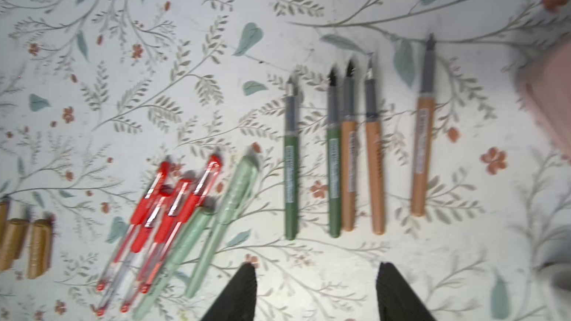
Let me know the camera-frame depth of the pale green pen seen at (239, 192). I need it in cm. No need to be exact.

Approximately 21 cm

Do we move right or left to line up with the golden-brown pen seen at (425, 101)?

Right

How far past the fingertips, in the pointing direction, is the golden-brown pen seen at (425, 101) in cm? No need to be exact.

Approximately 10 cm

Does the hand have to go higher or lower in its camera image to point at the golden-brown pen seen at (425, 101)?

Up

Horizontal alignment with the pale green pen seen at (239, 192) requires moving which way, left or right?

Left

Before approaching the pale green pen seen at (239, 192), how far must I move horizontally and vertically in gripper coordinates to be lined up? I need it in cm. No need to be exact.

7 cm to the left, 4 cm down

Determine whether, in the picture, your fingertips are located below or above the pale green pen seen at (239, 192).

Below

